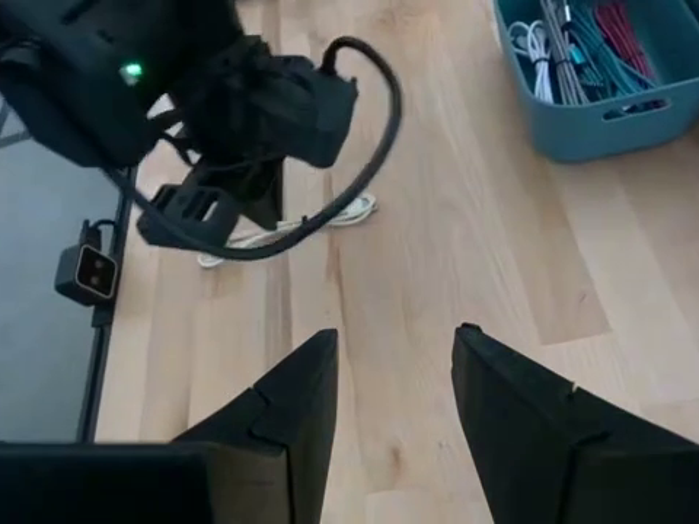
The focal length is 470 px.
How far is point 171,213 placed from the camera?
265mm

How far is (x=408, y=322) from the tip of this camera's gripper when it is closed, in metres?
0.26

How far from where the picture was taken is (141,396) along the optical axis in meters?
0.40

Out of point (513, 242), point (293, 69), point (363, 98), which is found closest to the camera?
point (293, 69)

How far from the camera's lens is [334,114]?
0.27 m

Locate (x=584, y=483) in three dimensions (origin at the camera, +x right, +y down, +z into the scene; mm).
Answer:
(28, 27, 56)

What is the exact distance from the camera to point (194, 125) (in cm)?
27.1

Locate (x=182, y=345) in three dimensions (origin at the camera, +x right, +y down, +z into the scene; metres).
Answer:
(-0.148, 0.075, 0.417)

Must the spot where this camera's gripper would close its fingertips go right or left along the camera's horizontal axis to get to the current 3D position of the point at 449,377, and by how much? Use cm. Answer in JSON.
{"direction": "right", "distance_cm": 6.2}

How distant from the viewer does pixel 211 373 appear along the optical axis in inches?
15.60

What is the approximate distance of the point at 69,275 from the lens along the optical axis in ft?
1.39

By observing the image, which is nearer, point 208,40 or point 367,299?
point 208,40

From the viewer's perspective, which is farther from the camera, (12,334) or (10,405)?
(12,334)

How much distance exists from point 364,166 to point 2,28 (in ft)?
1.03

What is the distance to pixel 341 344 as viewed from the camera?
1.234ft

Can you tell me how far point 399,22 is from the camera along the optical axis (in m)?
0.54

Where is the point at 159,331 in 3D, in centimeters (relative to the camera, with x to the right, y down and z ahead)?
(-17.5, 6.4, 43.1)

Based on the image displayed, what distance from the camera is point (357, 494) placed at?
1.057 ft

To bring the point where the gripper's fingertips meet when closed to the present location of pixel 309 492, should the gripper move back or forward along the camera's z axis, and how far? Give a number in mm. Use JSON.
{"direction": "back", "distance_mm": 37}

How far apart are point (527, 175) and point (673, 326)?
16.0 centimetres

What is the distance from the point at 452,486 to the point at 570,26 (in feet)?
1.35

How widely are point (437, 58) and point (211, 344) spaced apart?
367mm

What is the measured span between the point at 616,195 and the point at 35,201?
218.1 centimetres

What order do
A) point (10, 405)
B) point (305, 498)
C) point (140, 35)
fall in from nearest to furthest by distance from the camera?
point (305, 498)
point (140, 35)
point (10, 405)

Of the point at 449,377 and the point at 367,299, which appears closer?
the point at 449,377

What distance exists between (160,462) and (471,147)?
43.2 centimetres

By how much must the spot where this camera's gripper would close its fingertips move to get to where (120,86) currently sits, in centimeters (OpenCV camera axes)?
(-10.3, -9.0, 8.1)
